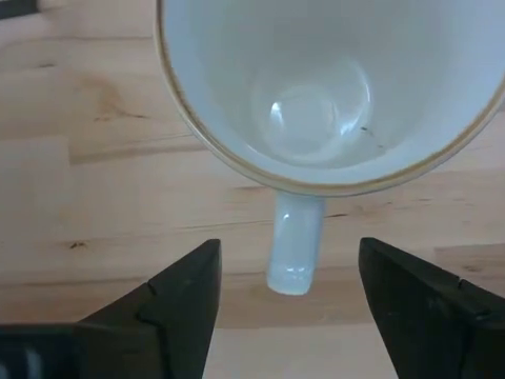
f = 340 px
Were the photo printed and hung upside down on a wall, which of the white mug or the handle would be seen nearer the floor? The white mug
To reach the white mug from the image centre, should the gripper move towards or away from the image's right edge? Towards
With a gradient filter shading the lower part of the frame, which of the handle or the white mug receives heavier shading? The handle
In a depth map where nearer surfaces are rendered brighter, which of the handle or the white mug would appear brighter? The handle
